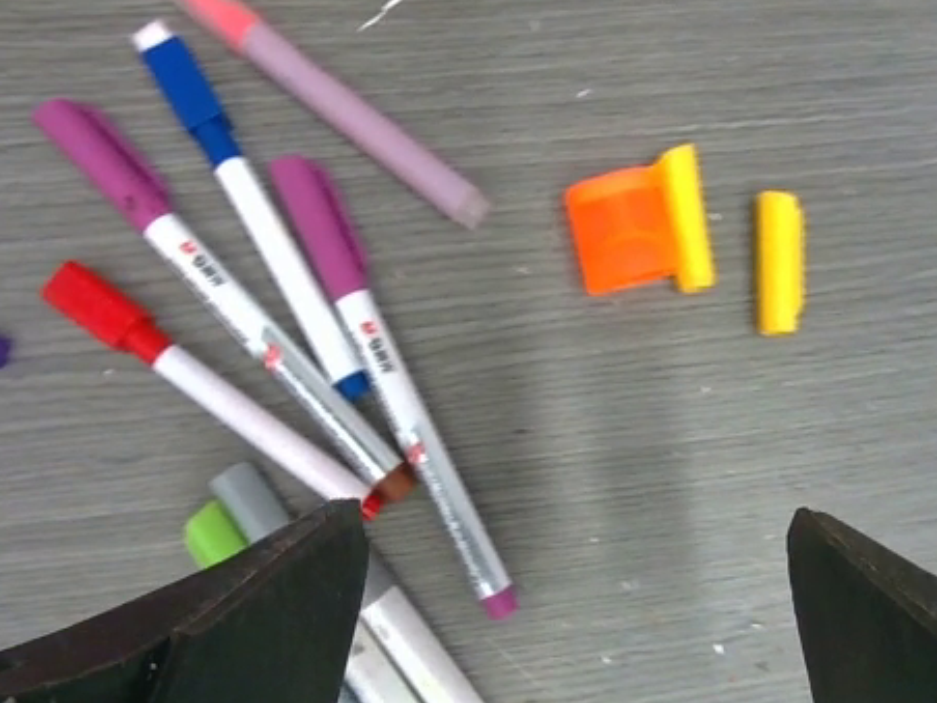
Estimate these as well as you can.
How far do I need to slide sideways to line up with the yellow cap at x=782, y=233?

right: 5.9 cm

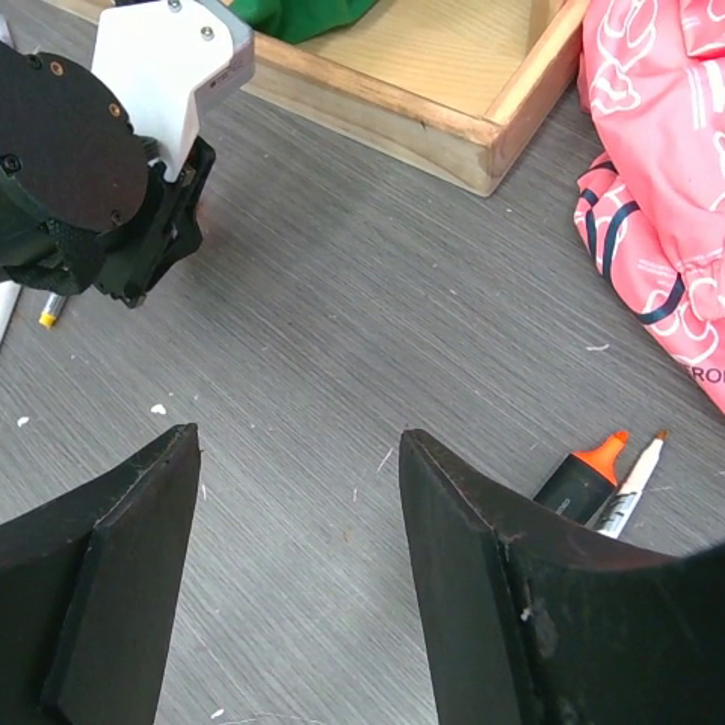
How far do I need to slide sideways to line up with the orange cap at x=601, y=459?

right: 15.5 cm

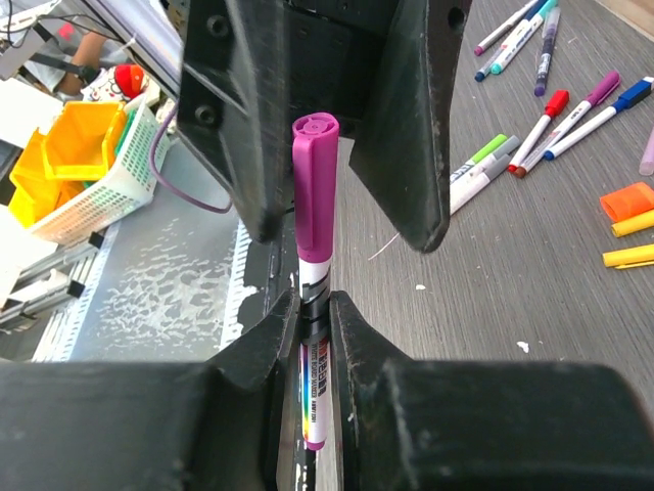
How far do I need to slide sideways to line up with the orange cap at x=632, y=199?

right: 25.2 cm

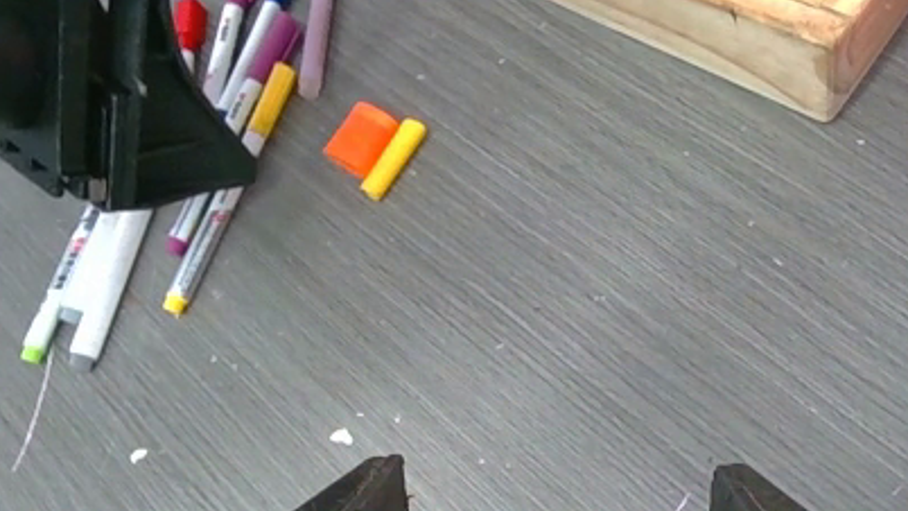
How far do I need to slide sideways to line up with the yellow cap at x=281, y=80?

left: 14.6 cm

